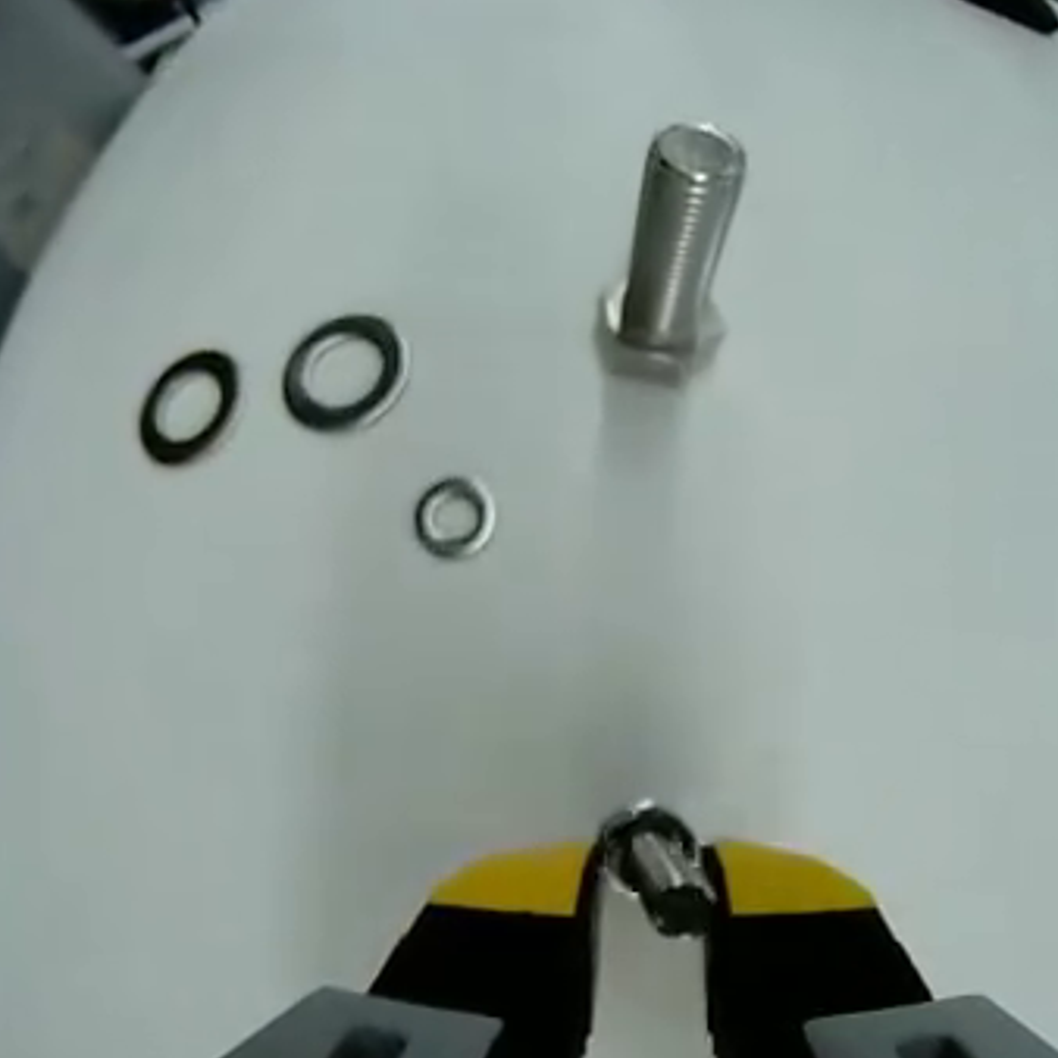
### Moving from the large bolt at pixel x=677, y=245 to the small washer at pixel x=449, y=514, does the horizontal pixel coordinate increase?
no

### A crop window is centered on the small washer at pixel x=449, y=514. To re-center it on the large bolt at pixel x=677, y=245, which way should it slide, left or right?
right

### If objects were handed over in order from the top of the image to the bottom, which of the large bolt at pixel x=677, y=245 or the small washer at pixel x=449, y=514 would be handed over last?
the small washer

